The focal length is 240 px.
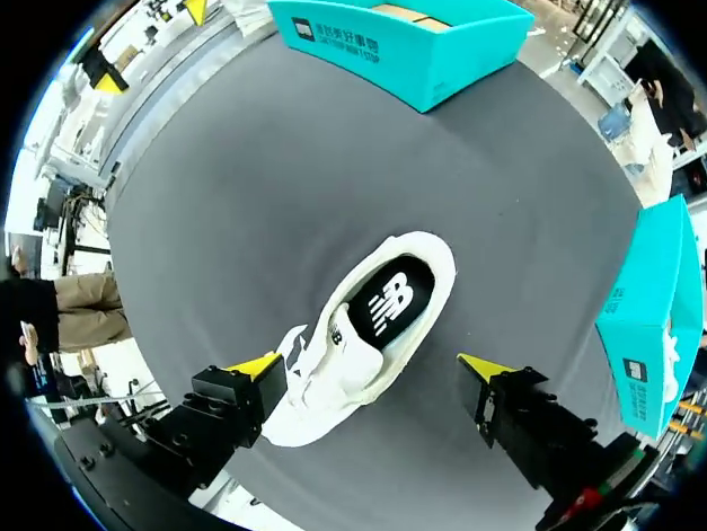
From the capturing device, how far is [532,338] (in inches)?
8.83

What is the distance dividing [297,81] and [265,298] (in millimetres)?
354

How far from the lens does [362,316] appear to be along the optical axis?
0.725 feet

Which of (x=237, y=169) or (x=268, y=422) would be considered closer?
(x=268, y=422)

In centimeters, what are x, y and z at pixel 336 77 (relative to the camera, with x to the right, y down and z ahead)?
(-3.5, -30.6, 29.6)

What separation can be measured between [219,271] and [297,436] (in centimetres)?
23.2

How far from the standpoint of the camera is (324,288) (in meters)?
0.267

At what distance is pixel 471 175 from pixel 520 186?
0.072 meters

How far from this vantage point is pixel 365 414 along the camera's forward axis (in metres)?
0.247

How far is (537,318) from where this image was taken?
22.6cm

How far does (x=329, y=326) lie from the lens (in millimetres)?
168

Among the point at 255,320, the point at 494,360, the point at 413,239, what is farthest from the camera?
the point at 255,320

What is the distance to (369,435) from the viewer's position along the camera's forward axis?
0.800 feet

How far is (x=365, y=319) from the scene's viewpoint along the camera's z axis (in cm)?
22.0

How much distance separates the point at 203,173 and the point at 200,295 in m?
0.199

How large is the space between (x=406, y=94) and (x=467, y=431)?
458mm

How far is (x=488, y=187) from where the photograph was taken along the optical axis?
24.8 cm

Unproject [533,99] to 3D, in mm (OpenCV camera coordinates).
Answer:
(305, -297, 243)

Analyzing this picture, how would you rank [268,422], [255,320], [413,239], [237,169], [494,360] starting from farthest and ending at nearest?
1. [237,169]
2. [255,320]
3. [494,360]
4. [268,422]
5. [413,239]

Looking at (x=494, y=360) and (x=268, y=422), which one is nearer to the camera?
(x=268, y=422)

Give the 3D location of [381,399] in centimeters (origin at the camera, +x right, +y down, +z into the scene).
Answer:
(3.1, 15.8, 24.7)

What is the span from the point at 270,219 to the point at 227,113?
0.261 metres

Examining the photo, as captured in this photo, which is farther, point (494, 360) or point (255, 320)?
point (255, 320)
